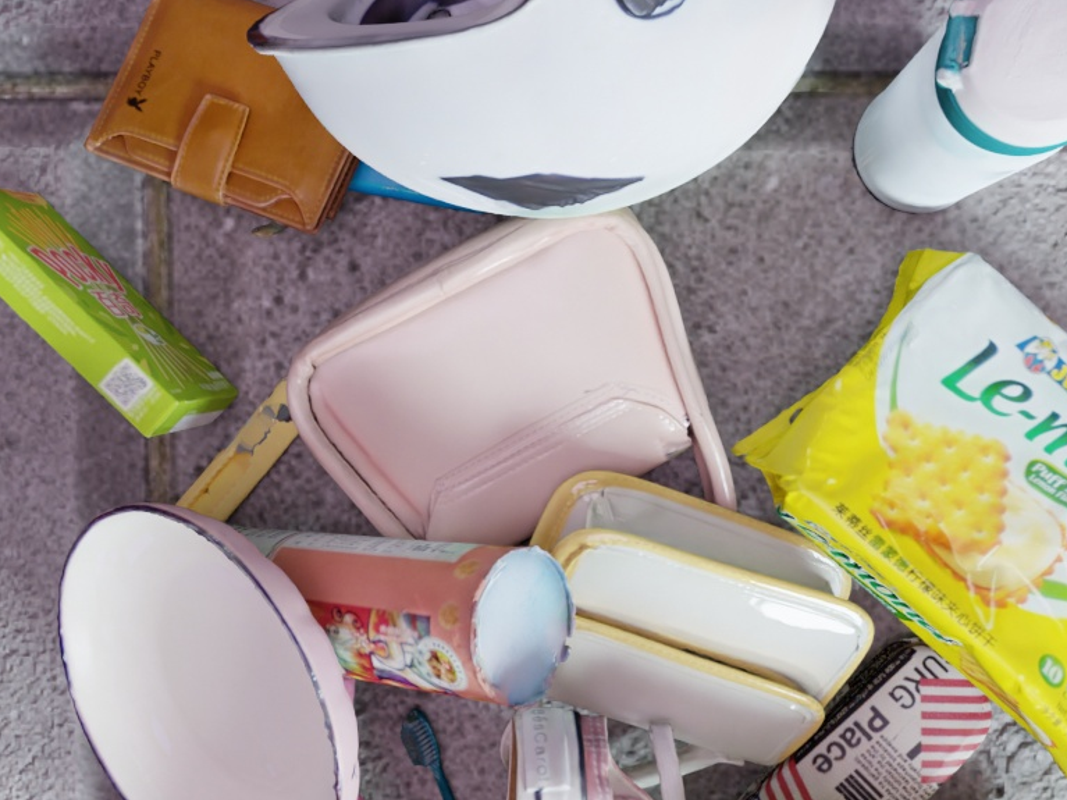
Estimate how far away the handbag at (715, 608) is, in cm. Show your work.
Edge pixels: (529, 540), (863, 660)
True span across the view ≈ 17.5 cm
Span in the image = √((863 - 529)² + (660 - 540)²) = 355 px
Focal length ≈ 1280 px
Depth = focal length × true span / span in the image = 1280 × 17.5 / 355 = 63.1 cm
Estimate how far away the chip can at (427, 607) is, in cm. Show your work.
Edge pixels: (259, 549), (564, 572)
True span across the view ≈ 14.4 cm
Span in the image = √((564 - 259)² + (572 - 549)²) = 306 px
Depth = focal length × true span / span in the image = 1280 × 14.4 / 306 = 60.2 cm
